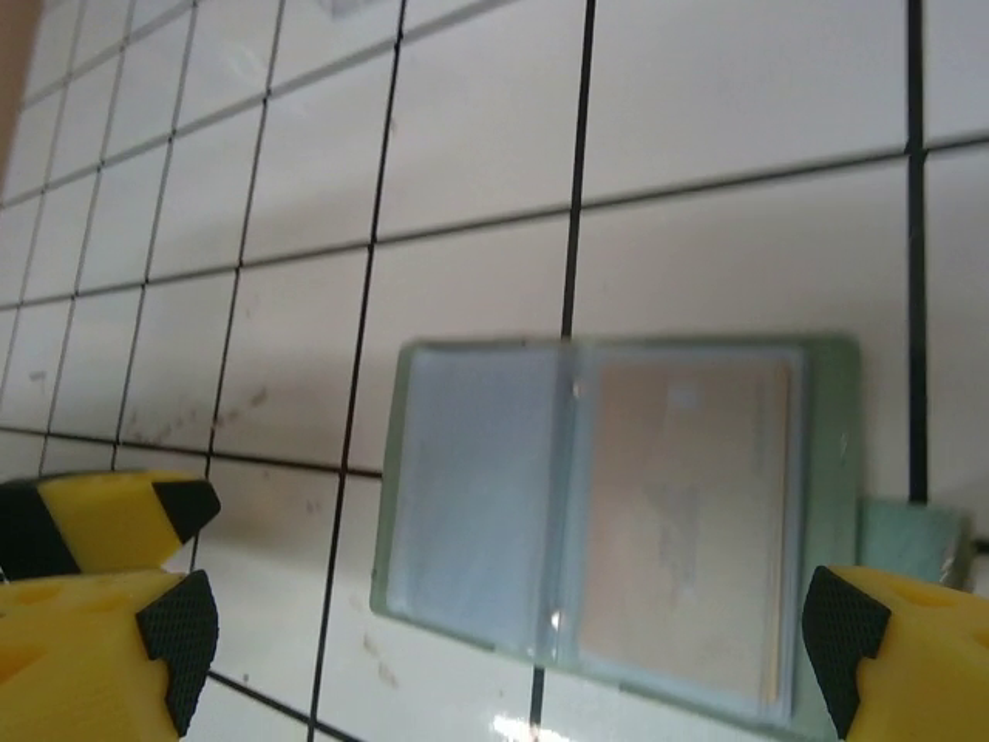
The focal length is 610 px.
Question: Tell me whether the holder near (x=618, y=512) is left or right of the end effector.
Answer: Right.

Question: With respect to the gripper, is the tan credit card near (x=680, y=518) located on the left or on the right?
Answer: Right.

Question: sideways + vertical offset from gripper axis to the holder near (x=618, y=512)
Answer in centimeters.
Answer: 3.4 cm right, 4.3 cm down.

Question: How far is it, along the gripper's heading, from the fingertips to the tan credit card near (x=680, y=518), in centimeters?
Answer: Approximately 6.7 cm.

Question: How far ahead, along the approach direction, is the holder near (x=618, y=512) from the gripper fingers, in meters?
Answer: Approximately 0.075 m.

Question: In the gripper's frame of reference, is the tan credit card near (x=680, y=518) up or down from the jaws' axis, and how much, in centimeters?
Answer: 3.9 cm down.

